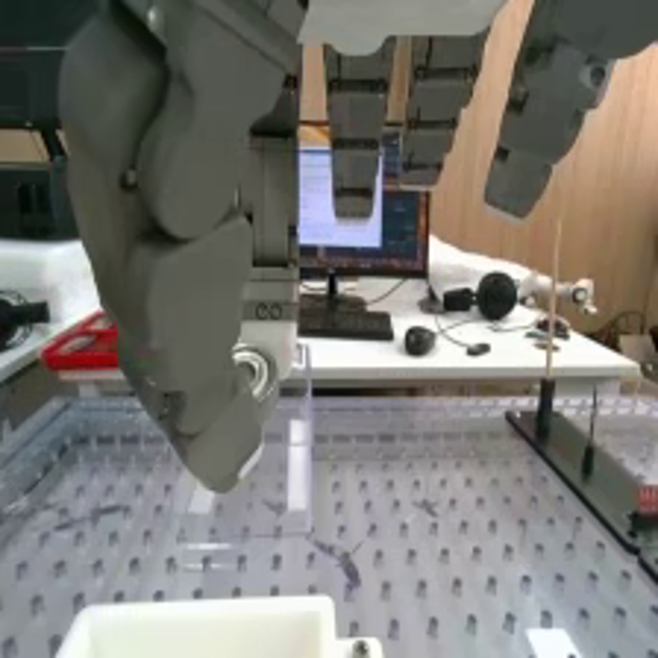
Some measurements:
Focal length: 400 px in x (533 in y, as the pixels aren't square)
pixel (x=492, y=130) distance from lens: 256 centimeters.
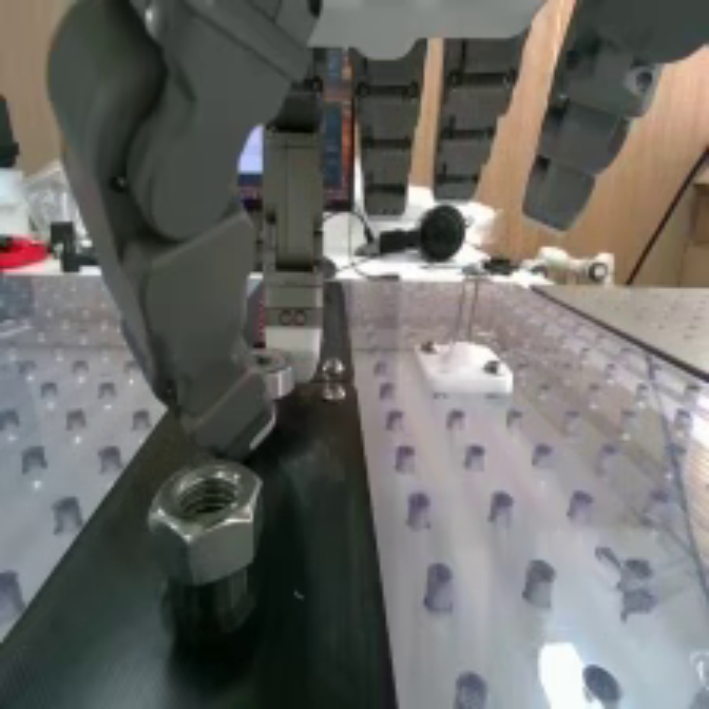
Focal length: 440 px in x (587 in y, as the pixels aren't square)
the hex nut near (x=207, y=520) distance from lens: 7 centimeters.
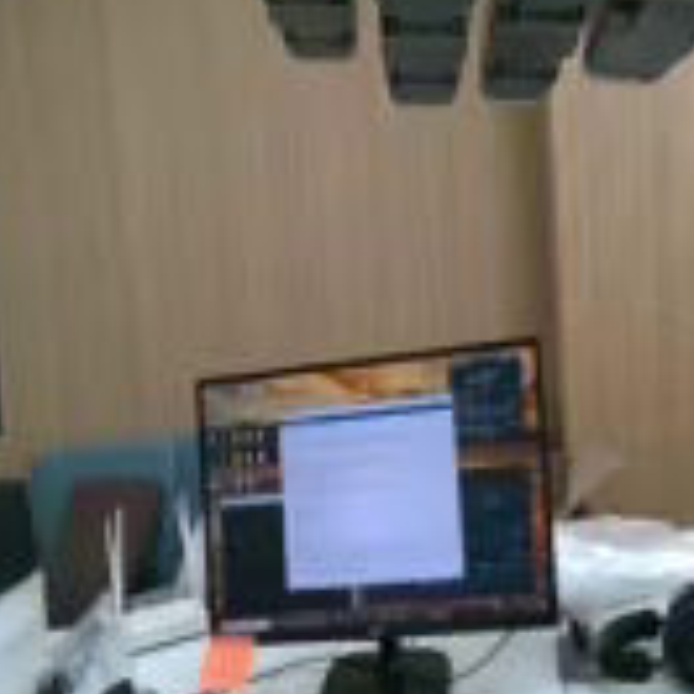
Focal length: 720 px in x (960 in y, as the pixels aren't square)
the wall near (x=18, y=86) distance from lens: 267 centimeters.
